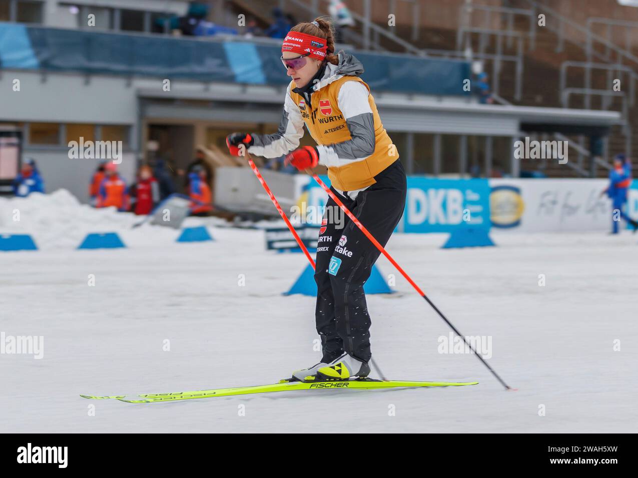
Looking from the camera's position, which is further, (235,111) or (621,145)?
(621,145)

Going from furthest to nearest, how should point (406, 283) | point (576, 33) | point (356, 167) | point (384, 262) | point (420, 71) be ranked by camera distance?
point (576, 33)
point (420, 71)
point (384, 262)
point (406, 283)
point (356, 167)

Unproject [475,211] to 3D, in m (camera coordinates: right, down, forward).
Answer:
(3.07, -0.55, 17.80)

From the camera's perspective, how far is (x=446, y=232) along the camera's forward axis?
57.9 ft

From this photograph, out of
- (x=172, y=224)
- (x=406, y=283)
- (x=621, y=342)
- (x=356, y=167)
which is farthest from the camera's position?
(x=172, y=224)

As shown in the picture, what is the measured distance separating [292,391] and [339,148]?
126cm

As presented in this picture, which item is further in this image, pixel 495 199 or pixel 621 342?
pixel 495 199

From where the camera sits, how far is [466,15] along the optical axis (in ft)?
92.8

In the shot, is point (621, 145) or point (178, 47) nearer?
point (178, 47)

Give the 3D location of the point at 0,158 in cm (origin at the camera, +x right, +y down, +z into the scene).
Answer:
(-630, -159, 1788)

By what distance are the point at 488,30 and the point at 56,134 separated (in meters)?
14.2

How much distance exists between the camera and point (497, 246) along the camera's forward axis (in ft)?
50.3

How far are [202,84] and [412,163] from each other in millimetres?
6492

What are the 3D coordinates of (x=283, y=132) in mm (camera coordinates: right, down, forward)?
(-189, -574, 4879)

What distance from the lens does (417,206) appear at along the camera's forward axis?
56.9ft

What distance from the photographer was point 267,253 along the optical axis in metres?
13.6

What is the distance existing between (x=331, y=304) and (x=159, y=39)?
60.9 feet

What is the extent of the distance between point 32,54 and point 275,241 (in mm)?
9812

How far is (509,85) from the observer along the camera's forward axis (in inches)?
1121

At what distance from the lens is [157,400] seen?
4.23 meters

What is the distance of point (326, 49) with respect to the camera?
4422 mm

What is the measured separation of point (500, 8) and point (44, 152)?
646 inches

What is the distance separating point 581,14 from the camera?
3221 centimetres
